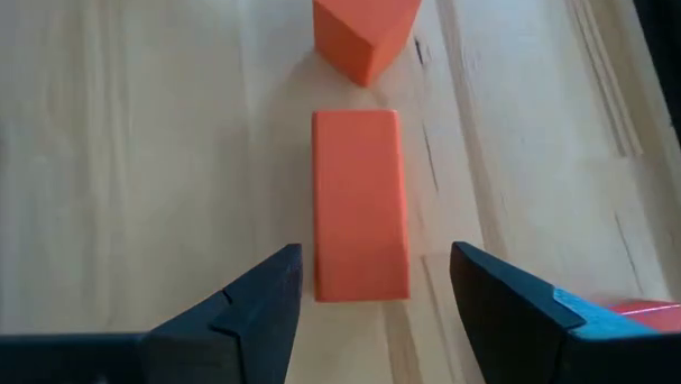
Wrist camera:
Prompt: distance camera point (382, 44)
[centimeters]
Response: 12.9

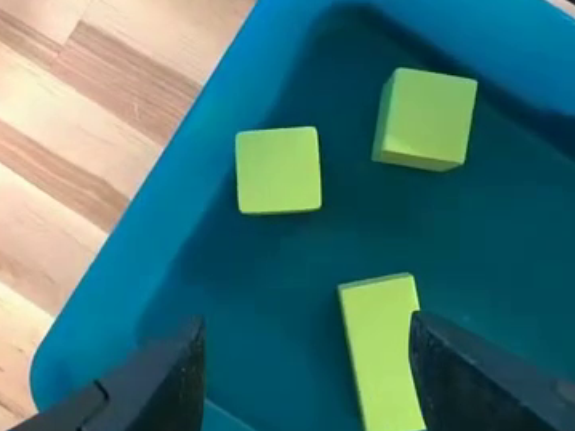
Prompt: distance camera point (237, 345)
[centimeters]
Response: 21.7

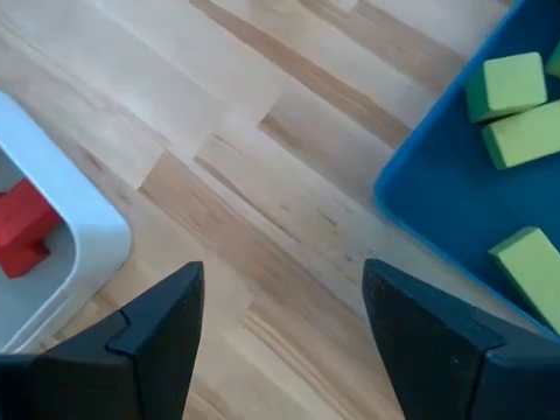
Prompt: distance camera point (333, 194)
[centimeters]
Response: 26.7

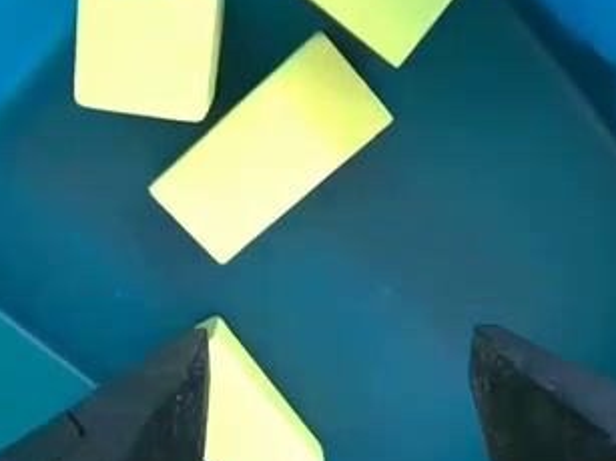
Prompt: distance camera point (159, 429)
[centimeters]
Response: 7.6

